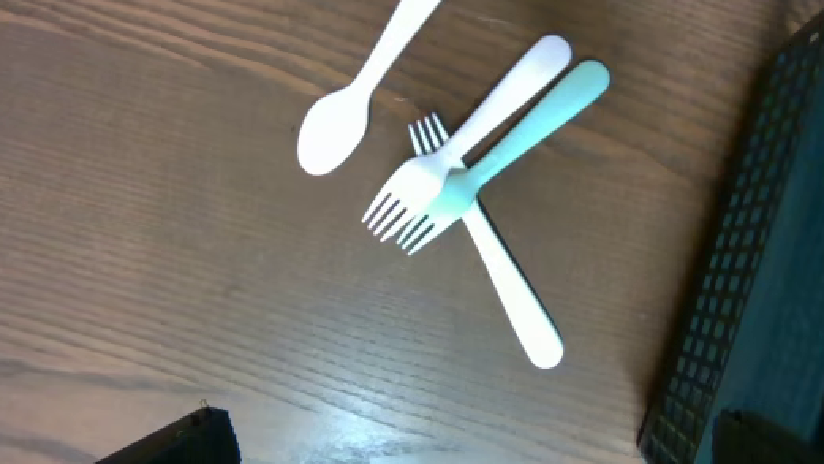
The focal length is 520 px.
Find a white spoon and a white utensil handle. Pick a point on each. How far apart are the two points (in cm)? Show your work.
White spoon: pixel (332, 129), depth ≈ 29.5 cm
White utensil handle: pixel (530, 319), depth ≈ 30.5 cm
Offset in the image plane ≈ 15.9 cm
Depth offset = 30.5 - 29.5 = 1.0 cm
Straight-line distance = √(offset in the image plane² + depth offset²) = √(15.9² + 1.0²) = 15.9 cm
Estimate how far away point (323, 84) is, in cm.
29.8
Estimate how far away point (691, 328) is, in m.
0.289
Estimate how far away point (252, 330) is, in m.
0.297
